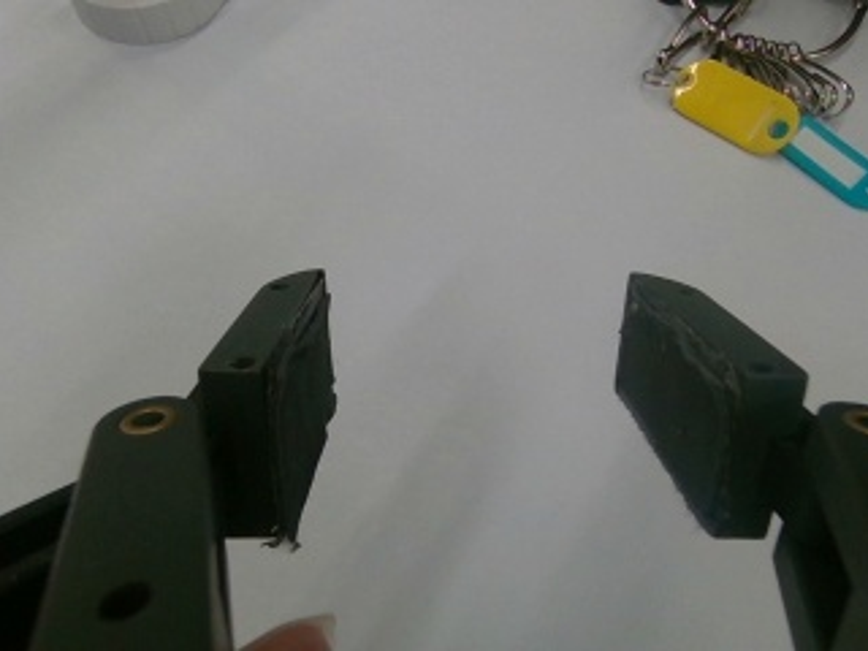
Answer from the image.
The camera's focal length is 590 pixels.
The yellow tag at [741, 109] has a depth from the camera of 21.8cm.
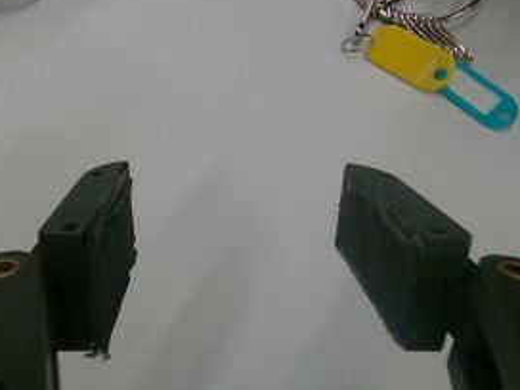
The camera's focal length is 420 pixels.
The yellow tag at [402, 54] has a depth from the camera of 22.3cm.
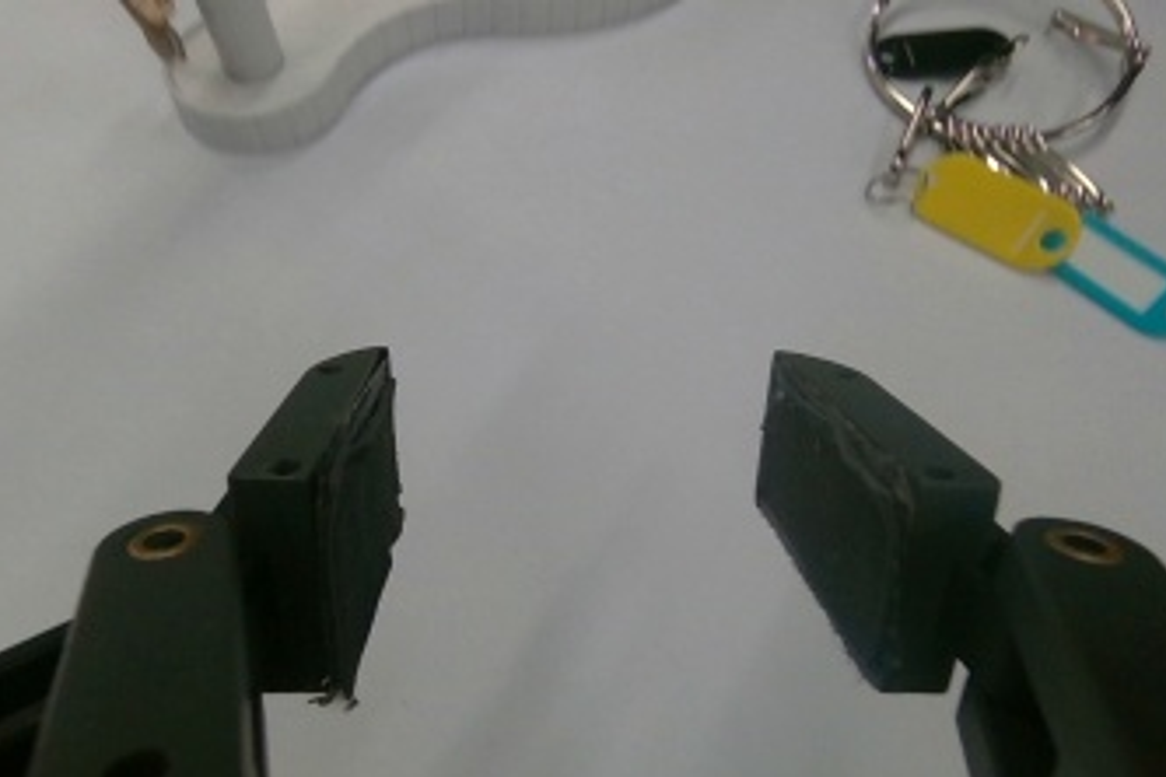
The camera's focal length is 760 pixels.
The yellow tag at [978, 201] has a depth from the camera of 22.7cm.
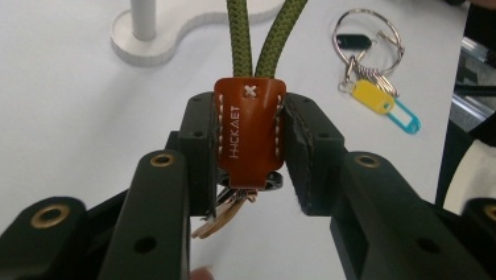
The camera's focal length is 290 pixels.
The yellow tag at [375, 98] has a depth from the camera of 30.0cm.
